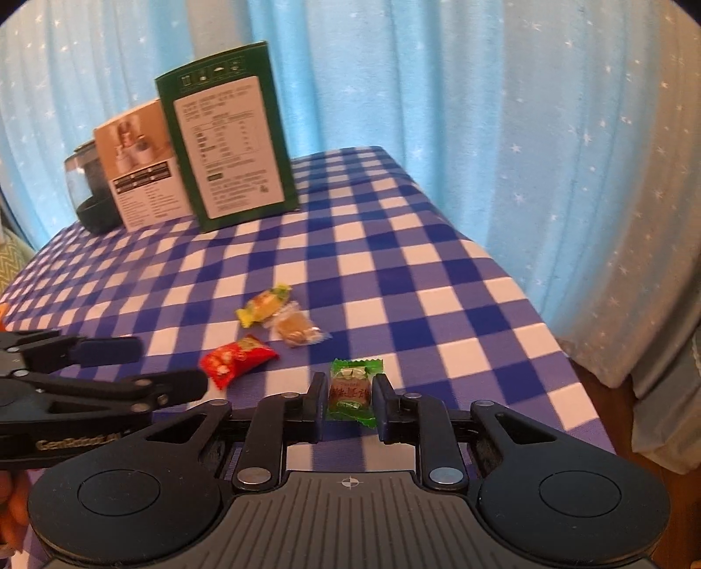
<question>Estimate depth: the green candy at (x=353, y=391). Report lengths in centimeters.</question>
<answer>13.7cm or so.</answer>
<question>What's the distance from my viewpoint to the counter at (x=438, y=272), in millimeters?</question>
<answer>Somewhere near 260mm.</answer>
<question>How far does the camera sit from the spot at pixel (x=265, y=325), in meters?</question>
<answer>That's 0.238m.</answer>
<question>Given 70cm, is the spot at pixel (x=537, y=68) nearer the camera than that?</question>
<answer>yep</answer>
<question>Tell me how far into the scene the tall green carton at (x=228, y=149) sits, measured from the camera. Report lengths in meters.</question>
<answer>That's 0.311m.</answer>
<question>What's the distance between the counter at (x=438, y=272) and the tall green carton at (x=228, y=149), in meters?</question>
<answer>Roughly 0.254m.</answer>
